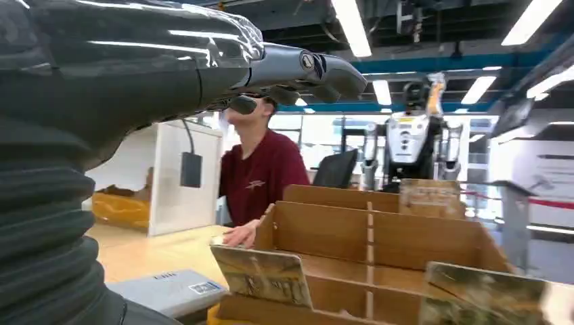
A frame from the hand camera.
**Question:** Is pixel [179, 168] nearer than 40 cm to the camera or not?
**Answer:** No

